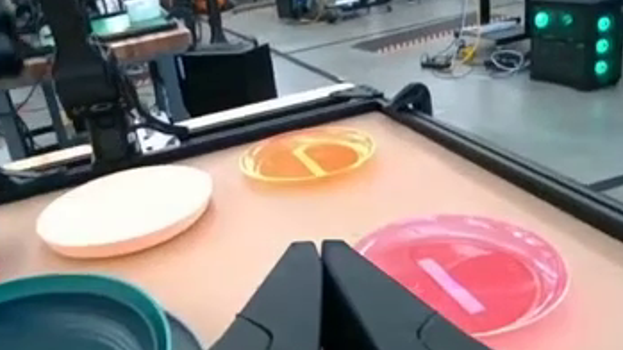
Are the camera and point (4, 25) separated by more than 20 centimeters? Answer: Yes.
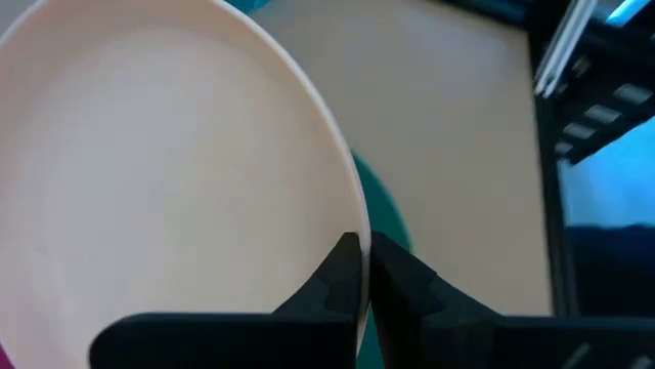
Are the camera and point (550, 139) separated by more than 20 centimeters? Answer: Yes.
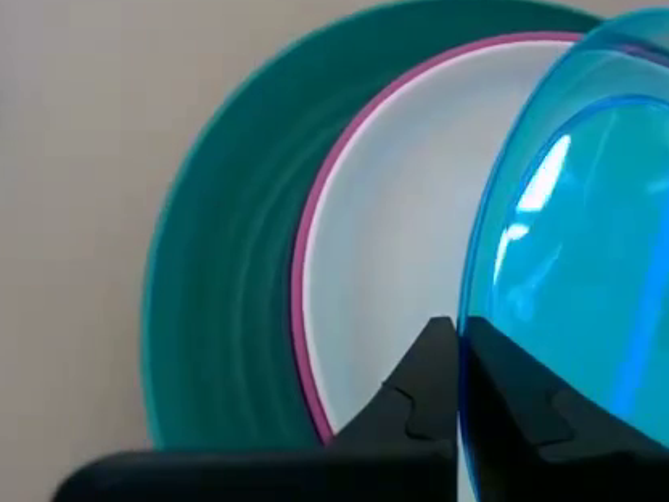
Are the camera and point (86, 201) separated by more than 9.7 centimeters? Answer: Yes.
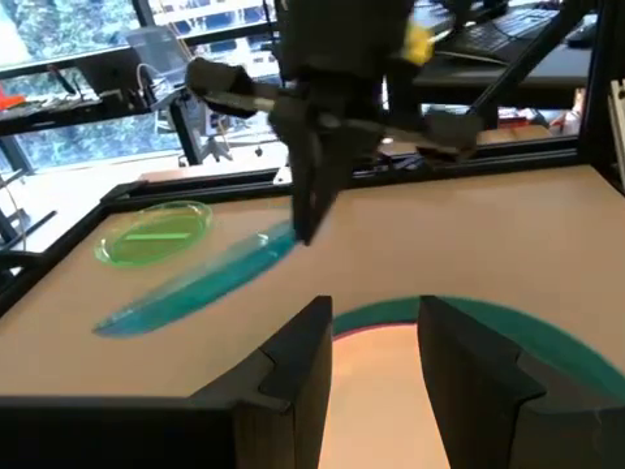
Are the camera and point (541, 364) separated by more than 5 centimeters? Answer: Yes.
